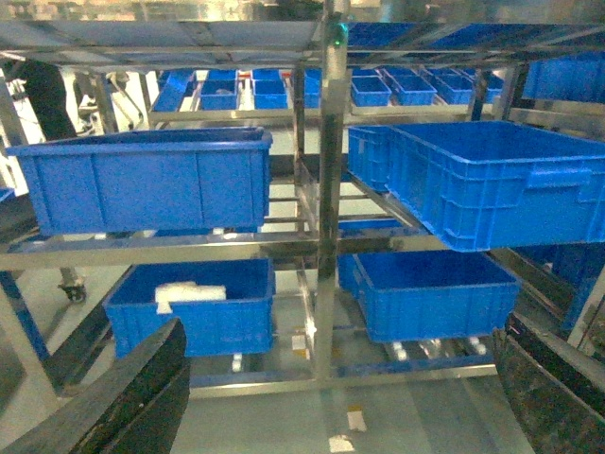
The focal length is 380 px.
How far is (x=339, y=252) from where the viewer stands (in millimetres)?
777

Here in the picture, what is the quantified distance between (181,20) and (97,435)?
0.635 metres

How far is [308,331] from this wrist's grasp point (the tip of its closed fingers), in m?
1.165

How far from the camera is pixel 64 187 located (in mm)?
718

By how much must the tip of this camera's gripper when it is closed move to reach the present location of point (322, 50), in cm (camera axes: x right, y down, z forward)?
(0.9, -31.9, 50.5)

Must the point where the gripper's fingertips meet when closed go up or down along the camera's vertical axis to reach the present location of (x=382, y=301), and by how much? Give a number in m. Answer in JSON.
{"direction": "down", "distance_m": 0.149}

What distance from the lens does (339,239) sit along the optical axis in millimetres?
756

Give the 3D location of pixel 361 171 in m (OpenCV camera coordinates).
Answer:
(0.161, -0.210, 1.231)

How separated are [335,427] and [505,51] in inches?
43.88

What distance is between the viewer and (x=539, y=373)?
0.084 m

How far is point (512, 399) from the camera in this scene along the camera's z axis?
0.319 feet

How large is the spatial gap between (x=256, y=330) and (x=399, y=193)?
50.9 centimetres

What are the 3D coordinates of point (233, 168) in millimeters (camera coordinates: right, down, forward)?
(-148, -130, 733)

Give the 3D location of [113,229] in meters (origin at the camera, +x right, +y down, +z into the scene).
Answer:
(-0.393, -0.015, 0.758)

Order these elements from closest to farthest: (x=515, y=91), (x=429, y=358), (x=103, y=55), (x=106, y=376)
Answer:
(x=106, y=376)
(x=103, y=55)
(x=429, y=358)
(x=515, y=91)

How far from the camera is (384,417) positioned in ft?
3.842

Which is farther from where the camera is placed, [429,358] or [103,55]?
[429,358]

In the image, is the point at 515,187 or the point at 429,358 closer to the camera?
the point at 515,187

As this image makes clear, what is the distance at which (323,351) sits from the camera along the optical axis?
910 mm

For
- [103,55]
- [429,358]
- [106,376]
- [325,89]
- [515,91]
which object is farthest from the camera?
[515,91]

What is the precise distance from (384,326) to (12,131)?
51.16 inches

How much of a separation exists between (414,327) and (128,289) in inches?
32.01

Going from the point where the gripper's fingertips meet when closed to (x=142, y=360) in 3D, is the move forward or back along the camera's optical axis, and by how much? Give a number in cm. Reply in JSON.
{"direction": "back", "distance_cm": 2.1}

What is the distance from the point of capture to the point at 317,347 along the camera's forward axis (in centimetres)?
90.2

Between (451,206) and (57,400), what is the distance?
3.252ft

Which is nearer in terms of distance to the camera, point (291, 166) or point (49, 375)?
point (49, 375)

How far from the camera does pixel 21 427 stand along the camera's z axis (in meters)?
1.130
